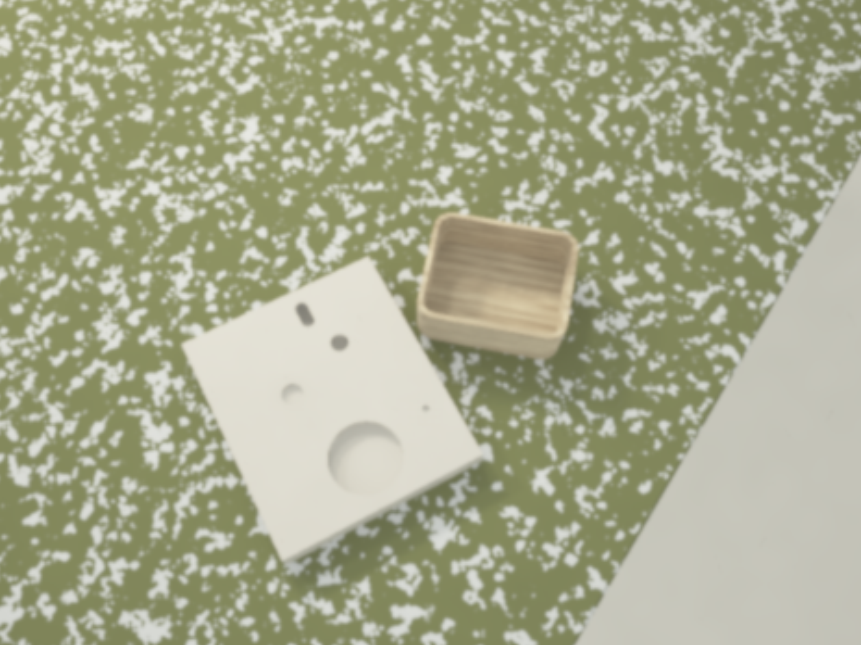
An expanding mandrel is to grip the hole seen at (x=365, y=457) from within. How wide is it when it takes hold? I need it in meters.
0.049
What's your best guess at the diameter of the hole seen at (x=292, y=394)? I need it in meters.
0.015
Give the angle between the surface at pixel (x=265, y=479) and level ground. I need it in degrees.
0
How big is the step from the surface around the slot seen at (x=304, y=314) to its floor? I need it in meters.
0.011
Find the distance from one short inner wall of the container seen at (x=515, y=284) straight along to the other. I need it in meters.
0.092
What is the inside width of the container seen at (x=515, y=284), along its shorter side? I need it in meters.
0.073
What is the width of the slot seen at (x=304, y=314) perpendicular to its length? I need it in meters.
0.009
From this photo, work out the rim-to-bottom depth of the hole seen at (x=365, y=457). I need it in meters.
0.007
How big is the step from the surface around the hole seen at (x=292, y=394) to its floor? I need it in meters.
0.004
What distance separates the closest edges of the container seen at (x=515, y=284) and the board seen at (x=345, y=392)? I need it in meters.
0.008
